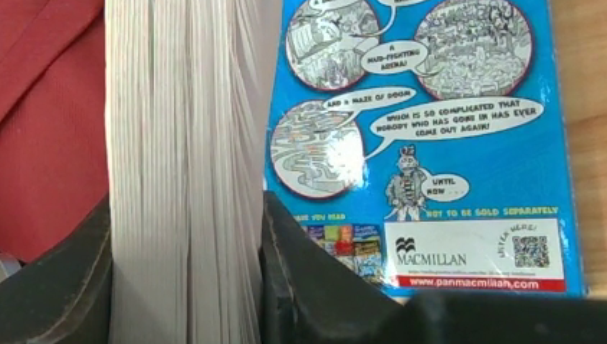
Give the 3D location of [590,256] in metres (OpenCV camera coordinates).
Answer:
(0.111, 0.033, 0.271)

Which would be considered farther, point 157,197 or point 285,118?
point 285,118

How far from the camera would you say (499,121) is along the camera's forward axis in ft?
0.855

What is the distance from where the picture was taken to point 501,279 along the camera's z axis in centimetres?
26.4

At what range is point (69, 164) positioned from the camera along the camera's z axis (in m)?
0.355

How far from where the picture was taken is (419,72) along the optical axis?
0.273 m

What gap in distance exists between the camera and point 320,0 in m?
0.289

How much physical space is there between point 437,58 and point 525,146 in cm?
4.9

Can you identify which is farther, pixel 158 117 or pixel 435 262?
pixel 435 262

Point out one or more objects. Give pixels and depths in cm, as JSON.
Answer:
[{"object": "blue book", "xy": [420, 75], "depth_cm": 27.2}]

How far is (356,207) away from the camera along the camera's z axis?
0.287m

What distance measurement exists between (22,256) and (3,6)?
0.564 ft

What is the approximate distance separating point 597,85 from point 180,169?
21.4cm

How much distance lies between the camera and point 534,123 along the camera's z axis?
25.6 centimetres

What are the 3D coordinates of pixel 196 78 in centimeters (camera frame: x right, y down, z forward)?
(-1.8, -1.6, 10.3)

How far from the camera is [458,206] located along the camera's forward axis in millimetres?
269

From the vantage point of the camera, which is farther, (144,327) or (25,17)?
(25,17)

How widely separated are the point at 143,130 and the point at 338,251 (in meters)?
0.199
